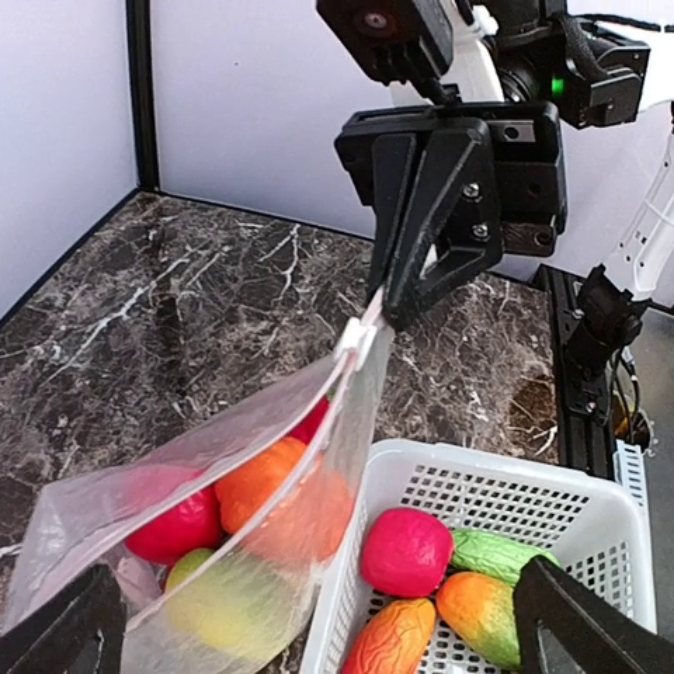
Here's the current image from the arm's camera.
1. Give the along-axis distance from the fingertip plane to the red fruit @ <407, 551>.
17.7 centimetres
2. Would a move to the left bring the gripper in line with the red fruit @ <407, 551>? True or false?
false
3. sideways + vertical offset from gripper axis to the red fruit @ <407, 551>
right by 7.0 centimetres, then down by 19.2 centimetres
